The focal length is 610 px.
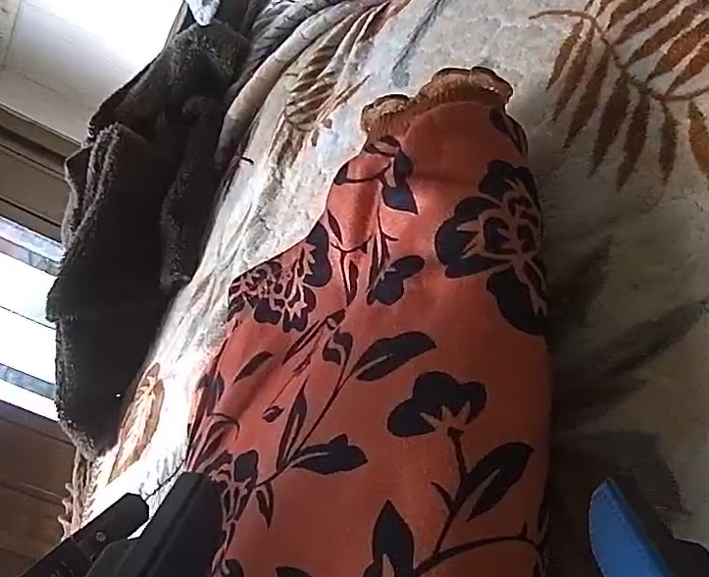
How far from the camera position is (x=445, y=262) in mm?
210

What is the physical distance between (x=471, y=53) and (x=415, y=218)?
0.617 ft

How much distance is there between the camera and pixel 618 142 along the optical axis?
228mm

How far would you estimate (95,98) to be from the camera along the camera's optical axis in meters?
1.255

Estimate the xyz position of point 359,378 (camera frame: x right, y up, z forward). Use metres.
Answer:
(0.002, -0.031, 0.204)

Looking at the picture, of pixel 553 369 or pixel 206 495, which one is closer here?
pixel 206 495

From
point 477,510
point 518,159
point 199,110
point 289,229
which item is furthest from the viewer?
point 199,110

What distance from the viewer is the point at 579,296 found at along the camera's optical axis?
21.3 cm

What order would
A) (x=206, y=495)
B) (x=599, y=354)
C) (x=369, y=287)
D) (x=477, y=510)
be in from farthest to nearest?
(x=369, y=287)
(x=599, y=354)
(x=477, y=510)
(x=206, y=495)

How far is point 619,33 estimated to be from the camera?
0.817ft

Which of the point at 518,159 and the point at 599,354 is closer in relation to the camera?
the point at 599,354

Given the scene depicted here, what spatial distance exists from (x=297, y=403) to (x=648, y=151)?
0.561ft

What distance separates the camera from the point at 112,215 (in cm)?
66.6

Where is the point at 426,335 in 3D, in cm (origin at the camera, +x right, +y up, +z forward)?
(2.3, -1.5, 19.5)

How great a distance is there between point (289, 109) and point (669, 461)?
49.9 cm

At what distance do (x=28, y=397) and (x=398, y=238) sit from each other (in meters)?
1.098

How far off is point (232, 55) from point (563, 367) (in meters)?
0.627

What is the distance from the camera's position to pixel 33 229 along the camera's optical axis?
1178 mm

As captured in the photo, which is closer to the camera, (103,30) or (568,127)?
(568,127)

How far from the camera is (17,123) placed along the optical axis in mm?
1189

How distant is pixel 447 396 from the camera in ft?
0.566

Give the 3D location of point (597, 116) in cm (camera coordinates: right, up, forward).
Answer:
(10.7, 7.8, 24.5)

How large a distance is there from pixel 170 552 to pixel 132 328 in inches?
25.08
